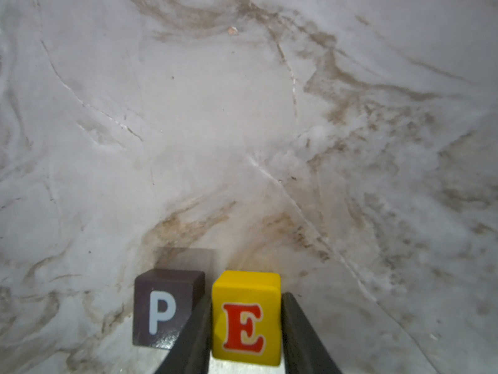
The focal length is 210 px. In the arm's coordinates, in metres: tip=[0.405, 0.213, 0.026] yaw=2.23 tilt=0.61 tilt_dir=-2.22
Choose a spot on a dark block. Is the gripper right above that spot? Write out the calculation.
Dark block: pixel (163, 308)
Where the gripper would land: (248, 305)
Offset right in the picture ≈ -0.038 m
Offset up in the picture ≈ -0.001 m
Picture right, in the arm's axes = (cos(yaw), sin(yaw)) = (cos(2.23), sin(2.23)) = (-0.612, 0.790)
Picture up, in the arm's axes = (-sin(yaw), cos(yaw)) = (-0.790, -0.612)
Move = offset right × picture right + offset up × picture up = -0.038 × (-0.612, 0.790) + (-0.001) × (-0.790, -0.612) = (0.024, -0.029) m
New position = tip + move = (0.405, 0.213) + (0.024, -0.029) = (0.429, 0.184) m
Length of the move = √(0.024² + (-0.029)²) = 0.038 m
Lined up (within 0.02 m)? 0.038 ≥ 0.02, so no
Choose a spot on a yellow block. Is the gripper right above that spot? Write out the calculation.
Yellow block: pixel (246, 318)
Where the gripper would land: (248, 305)
Offset right in the picture ≈ 0.001 m
Offset up in the picture ≈ -0.001 m
Picture right, in the arm's axes = (cos(yaw), sin(yaw)) = (cos(2.23), sin(2.23)) = (-0.612, 0.790)
Picture up, in the arm's axes = (-sin(yaw), cos(yaw)) = (-0.790, -0.612)
Move = offset right × picture right + offset up × picture up = 0.001 × (-0.612, 0.790) + (-0.001) × (-0.790, -0.612) = (0.000, 0.001) m
New position = tip + move = (0.405, 0.213) + (0.000, 0.001) = (0.405, 0.214) m
Length of the move = √(0.000² + 0.001²) = 0.001 m
Lined up (within 0.02 m)? 0.001 < 0.02, so yes
